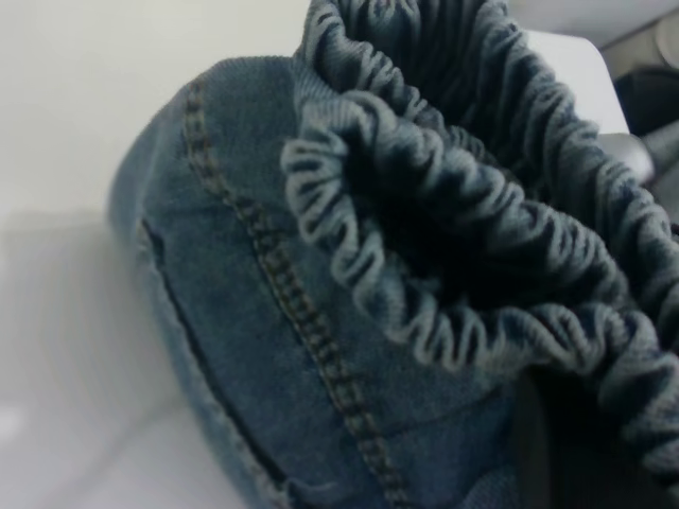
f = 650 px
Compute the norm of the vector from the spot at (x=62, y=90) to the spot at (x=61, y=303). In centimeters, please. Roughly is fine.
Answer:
10cm.
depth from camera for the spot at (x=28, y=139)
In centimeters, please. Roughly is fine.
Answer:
28cm.
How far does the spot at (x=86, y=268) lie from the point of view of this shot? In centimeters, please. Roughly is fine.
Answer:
28cm.
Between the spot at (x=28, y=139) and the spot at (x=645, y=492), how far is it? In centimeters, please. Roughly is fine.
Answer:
28cm.
